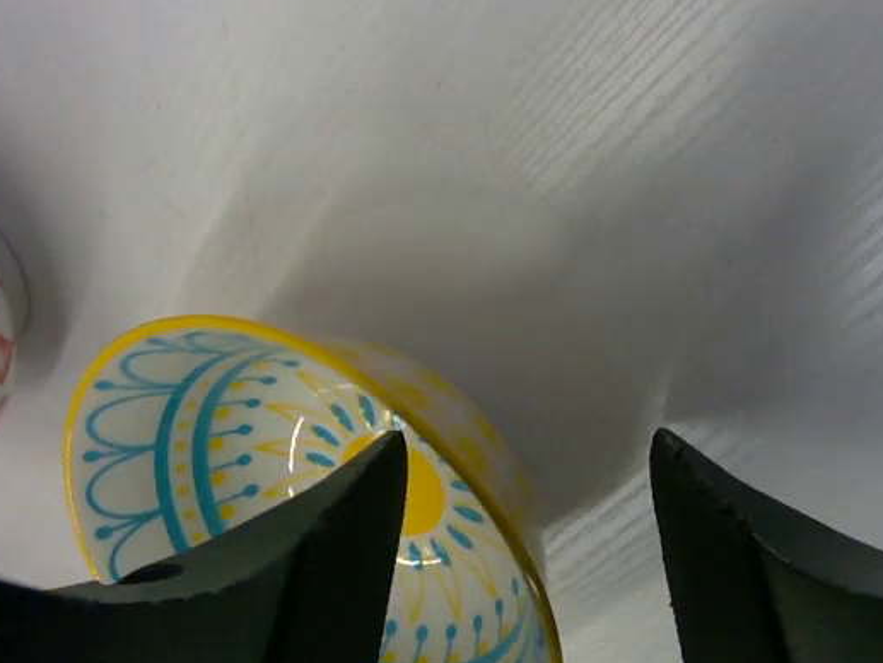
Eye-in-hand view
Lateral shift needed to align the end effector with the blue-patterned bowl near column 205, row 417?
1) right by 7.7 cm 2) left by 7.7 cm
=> 2
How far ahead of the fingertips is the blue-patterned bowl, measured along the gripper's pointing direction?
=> 0.8 cm
